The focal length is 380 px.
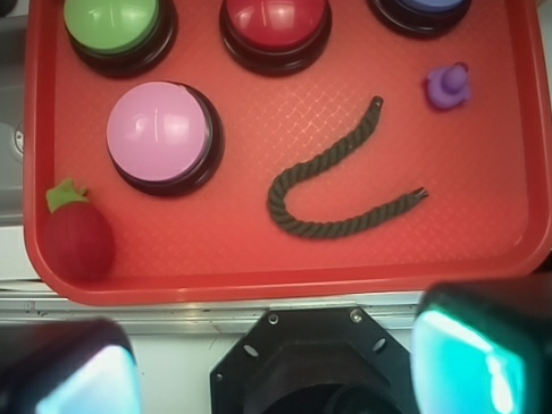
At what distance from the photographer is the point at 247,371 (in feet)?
0.872

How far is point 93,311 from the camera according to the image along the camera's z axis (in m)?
0.282

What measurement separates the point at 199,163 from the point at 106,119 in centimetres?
9.0

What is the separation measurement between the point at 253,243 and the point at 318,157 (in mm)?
82

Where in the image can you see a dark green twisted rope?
(345,228)

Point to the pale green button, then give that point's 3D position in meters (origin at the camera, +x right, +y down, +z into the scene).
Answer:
(110,8), at (-0.118, -0.142, 0.260)

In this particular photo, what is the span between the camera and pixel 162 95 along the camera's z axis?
0.844ft

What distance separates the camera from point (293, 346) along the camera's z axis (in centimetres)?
26.1

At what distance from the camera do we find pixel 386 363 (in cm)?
26.3

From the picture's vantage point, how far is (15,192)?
288 millimetres

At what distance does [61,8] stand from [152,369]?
0.297 m

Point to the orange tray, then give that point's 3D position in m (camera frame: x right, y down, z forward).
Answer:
(482,158), at (0.164, -0.039, 0.291)

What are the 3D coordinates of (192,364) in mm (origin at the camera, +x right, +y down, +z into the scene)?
(-63, 120, 281)

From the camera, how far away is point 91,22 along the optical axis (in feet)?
0.855

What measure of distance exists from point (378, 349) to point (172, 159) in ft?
0.651

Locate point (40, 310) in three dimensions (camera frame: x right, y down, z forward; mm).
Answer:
(-184, 81, 284)

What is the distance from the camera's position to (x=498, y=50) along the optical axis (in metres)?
0.296
